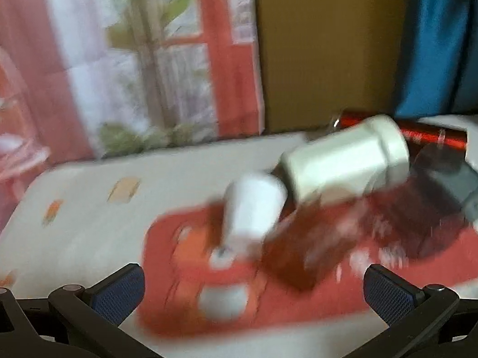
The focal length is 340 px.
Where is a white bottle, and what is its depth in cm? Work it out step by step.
Location: (342, 162)
Edges: (335, 132), (359, 194)
Size in pixels = √((359 − 335)² + (194 − 132)²) = 66 px
Actual size ≈ 7.2 cm
Depth = focal length × actual size ÷ size in pixels = 340 × 7.2 ÷ 66 = 37.1 cm
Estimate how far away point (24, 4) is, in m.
0.441
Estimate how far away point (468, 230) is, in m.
0.329
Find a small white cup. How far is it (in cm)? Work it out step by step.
Location: (256, 197)
Edges: (234, 252), (264, 173)
Size in pixels = √((264 − 234)² + (252 − 173)²) = 85 px
Actual size ≈ 8.4 cm
Depth = focal length × actual size ÷ size in pixels = 340 × 8.4 ÷ 85 = 33.6 cm
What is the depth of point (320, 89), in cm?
62.6
